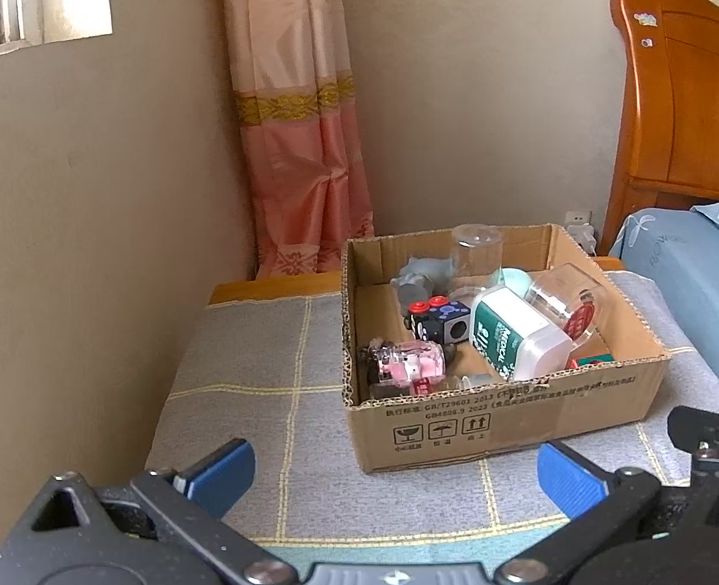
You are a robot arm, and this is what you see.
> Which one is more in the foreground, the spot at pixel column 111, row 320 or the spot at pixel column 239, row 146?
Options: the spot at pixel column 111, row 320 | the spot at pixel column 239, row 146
the spot at pixel column 111, row 320
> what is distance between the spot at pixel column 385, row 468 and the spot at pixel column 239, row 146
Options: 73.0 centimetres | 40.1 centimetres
73.0 centimetres
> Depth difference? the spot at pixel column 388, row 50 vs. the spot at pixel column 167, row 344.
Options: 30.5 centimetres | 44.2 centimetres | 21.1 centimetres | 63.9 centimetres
44.2 centimetres
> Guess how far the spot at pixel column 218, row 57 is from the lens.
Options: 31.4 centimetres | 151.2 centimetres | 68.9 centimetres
68.9 centimetres
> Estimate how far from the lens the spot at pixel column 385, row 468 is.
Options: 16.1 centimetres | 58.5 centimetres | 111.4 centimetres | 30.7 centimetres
30.7 centimetres
